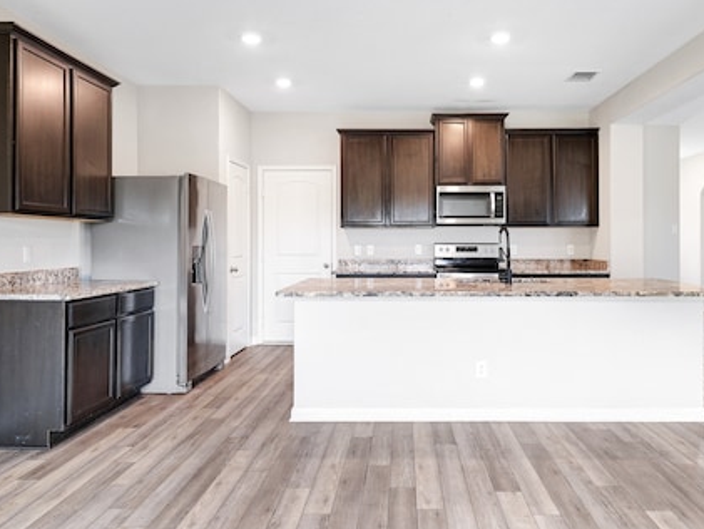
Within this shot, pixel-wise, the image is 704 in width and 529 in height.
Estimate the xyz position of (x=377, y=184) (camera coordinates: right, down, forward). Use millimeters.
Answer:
(286, -884, 5904)

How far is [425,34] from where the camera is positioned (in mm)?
3807

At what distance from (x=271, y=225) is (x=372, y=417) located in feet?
10.5

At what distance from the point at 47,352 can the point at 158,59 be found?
253 centimetres

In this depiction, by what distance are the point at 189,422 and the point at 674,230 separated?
16.7 ft

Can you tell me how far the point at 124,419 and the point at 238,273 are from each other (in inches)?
87.6

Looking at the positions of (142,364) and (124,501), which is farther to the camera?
(142,364)

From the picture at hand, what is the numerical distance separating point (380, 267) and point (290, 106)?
208 centimetres

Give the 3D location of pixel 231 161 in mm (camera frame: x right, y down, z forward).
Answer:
(-1251, -1089, 5712)

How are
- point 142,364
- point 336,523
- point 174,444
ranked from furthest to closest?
point 142,364, point 174,444, point 336,523

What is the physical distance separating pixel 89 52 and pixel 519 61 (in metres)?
3.54

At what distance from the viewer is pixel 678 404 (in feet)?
11.7

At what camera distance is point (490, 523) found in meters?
2.36

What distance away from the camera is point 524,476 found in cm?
281

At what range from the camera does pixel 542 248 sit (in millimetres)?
6150

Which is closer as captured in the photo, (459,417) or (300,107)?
(459,417)

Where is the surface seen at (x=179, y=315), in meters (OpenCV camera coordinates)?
(-1.36, 0.40, 4.46)

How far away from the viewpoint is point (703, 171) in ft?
28.2

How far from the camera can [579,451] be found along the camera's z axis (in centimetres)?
311

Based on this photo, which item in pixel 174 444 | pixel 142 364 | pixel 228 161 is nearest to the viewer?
pixel 174 444

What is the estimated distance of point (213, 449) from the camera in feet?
10.9

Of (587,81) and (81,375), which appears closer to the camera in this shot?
(81,375)

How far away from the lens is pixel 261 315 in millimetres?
6428
